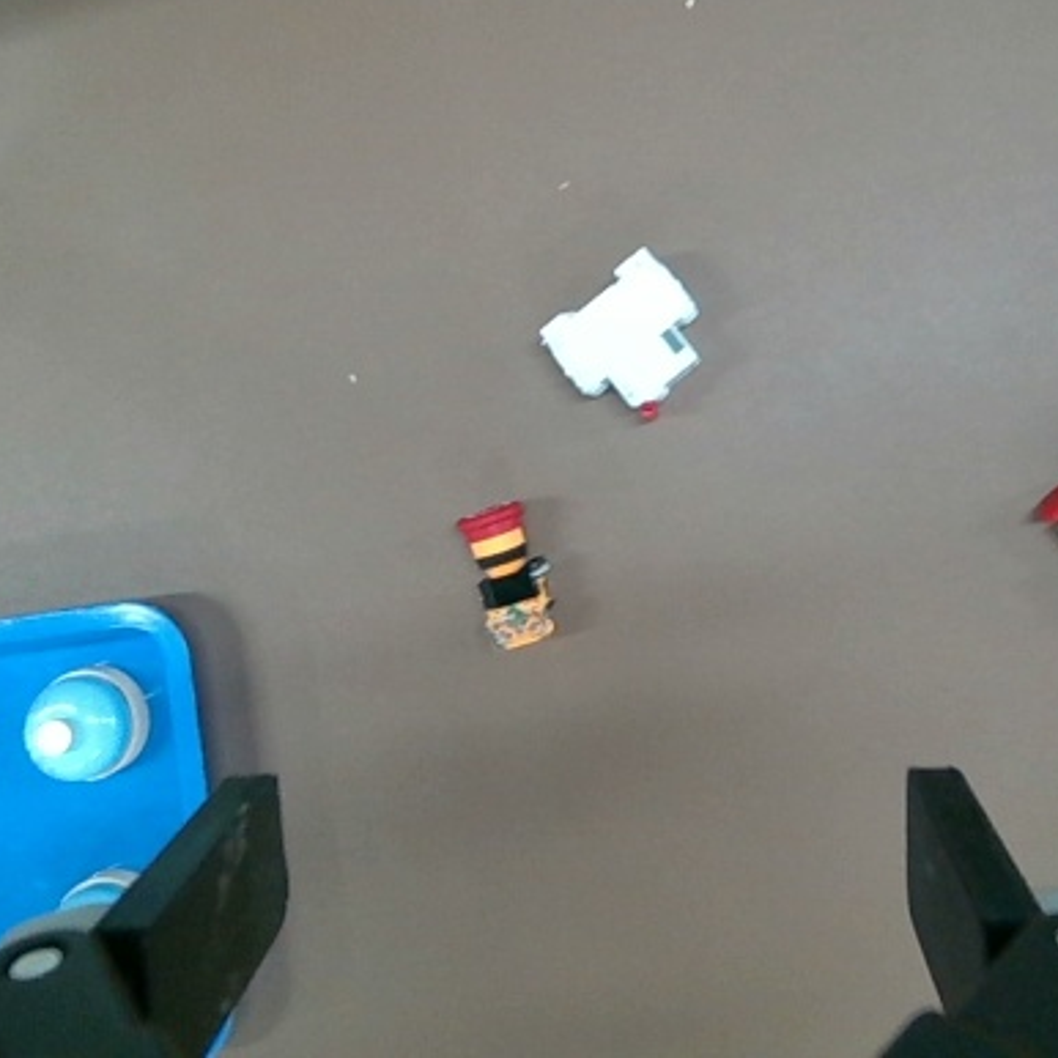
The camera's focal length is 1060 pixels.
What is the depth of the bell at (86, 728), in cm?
58.1
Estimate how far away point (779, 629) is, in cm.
59.4
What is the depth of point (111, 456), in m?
0.634
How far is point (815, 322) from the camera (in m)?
0.597
